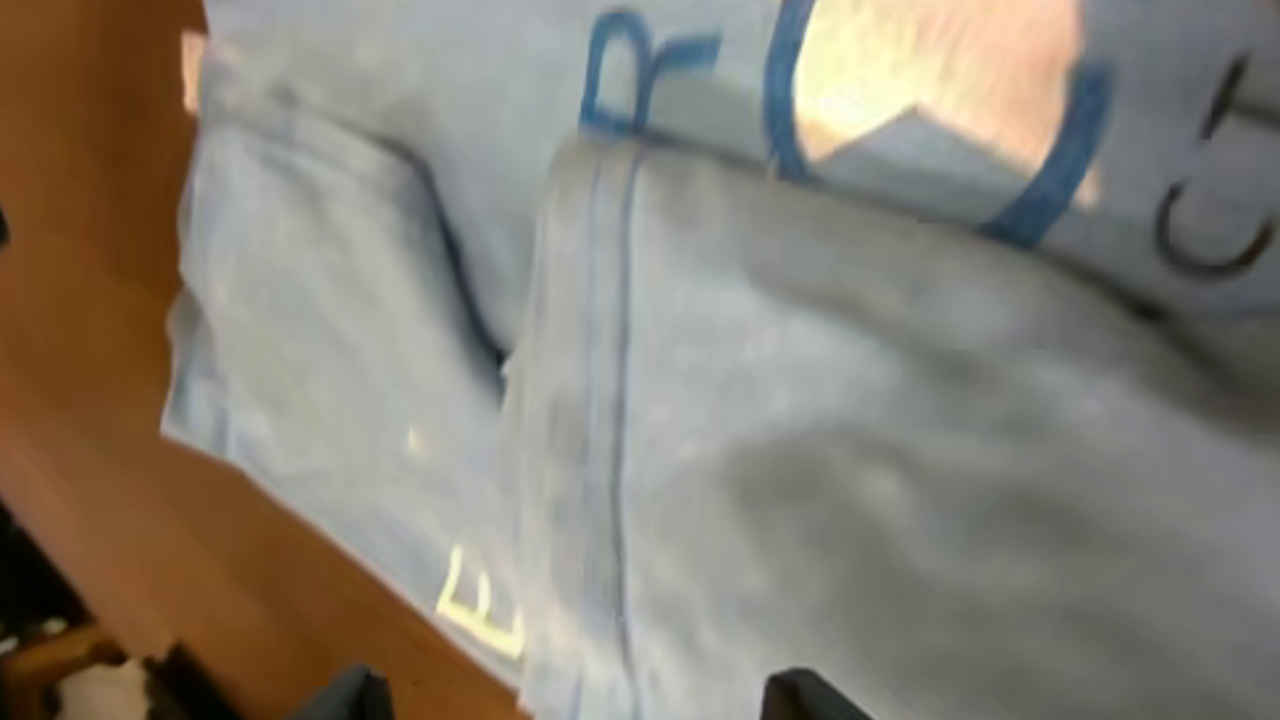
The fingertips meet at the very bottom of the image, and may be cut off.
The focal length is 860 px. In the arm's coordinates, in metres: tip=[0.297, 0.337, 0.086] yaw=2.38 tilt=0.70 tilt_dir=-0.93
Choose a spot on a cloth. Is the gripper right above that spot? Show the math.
Cloth: pixel (981, 495)
Going straight down, the gripper lands at: (843, 497)
Offset right in the picture ≈ 0.021 m
Offset up in the picture ≈ 0.006 m
Picture right, in the arm's axes = (cos(yaw), sin(yaw)) = (cos(2.38), sin(2.38)) = (-0.724, 0.690)
Picture up, in the arm's axes = (-sin(yaw), cos(yaw)) = (-0.690, -0.724)
Move = offset right * picture right + offset up * picture up = 0.021 * (-0.724, 0.690) + 0.006 * (-0.690, -0.724) = (-0.019, 0.010) m
New position = tip + move = (0.297, 0.337) + (-0.019, 0.010) = (0.278, 0.347) m
Length of the move = sqrt((-0.019)^2 + 0.010^2) = 0.021 m
Lined up (within 0.02 m)? 0.021 >= 0.02, so no
